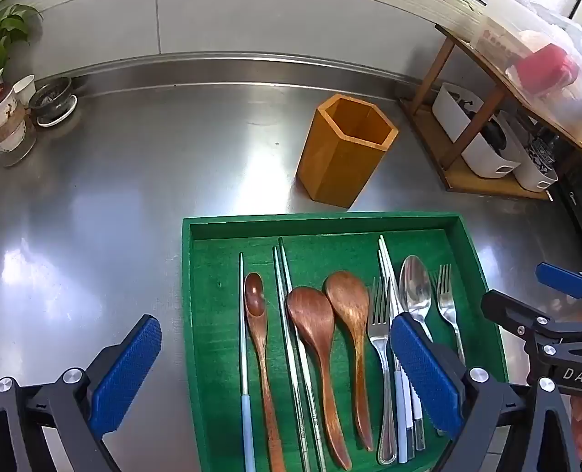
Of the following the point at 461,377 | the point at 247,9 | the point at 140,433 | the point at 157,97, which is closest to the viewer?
the point at 461,377

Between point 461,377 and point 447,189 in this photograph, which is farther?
point 447,189

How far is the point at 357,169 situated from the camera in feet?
0.894

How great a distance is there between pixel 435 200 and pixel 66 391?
437mm

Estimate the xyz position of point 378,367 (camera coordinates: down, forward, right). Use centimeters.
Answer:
(12.3, 23.5, 8.3)

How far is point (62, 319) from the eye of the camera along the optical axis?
7.88 inches

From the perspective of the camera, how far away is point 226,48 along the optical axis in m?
0.371

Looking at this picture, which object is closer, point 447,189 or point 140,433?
point 140,433

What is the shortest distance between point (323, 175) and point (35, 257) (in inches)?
13.31

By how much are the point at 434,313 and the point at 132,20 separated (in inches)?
22.25

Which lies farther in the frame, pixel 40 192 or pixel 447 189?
pixel 447 189

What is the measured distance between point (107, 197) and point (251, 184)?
171 millimetres

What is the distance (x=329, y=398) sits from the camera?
20.7 cm

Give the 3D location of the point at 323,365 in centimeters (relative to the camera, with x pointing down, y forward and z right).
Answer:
(10.7, 21.6, 2.8)

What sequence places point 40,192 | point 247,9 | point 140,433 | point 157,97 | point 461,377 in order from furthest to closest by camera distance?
point 157,97, point 247,9, point 40,192, point 140,433, point 461,377

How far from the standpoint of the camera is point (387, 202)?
0.351 m

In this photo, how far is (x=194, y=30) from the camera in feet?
1.075

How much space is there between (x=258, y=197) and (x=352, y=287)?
5.64 inches

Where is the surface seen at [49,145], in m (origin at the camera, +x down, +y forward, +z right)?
(-0.137, 0.288, -0.357)

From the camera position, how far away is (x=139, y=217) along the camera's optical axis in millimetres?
270

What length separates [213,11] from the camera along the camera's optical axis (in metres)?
0.306

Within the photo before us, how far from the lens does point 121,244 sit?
25.2 cm

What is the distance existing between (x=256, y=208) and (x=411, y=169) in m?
0.253
